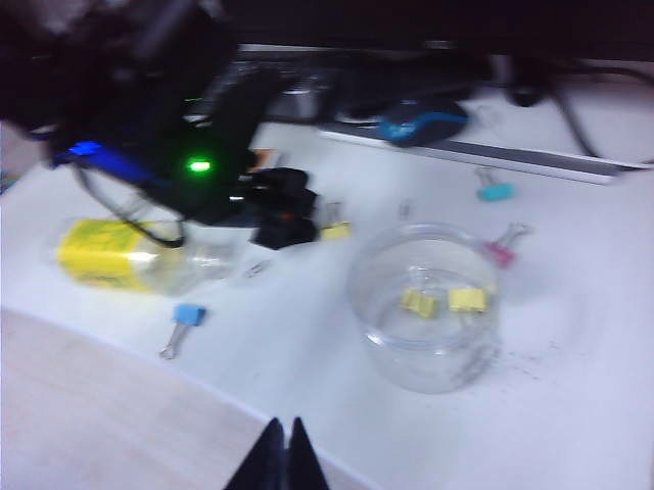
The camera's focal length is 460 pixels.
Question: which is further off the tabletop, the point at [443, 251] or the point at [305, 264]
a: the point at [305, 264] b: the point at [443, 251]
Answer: b

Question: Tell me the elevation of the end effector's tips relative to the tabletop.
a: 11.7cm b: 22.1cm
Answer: b

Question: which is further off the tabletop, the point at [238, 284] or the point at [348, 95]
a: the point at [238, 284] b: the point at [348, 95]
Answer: b

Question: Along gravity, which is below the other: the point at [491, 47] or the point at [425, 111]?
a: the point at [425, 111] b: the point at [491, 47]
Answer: a

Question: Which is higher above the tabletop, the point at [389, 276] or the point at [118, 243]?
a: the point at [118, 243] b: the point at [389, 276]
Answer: a

